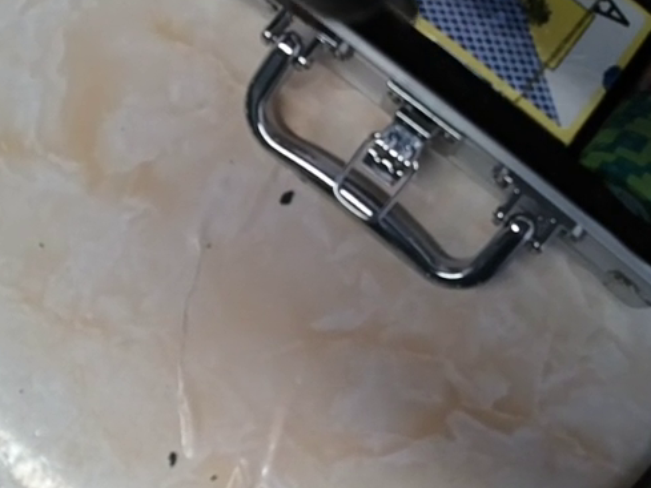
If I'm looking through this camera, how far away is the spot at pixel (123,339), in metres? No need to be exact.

Around 0.22 m.

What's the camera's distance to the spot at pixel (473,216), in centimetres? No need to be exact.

24 cm, roughly.

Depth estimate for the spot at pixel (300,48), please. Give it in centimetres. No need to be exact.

Depth: 21 cm.

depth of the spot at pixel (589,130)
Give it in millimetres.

Close to 218 mm.

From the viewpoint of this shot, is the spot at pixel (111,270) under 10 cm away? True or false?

False

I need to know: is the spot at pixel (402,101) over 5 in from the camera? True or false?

True

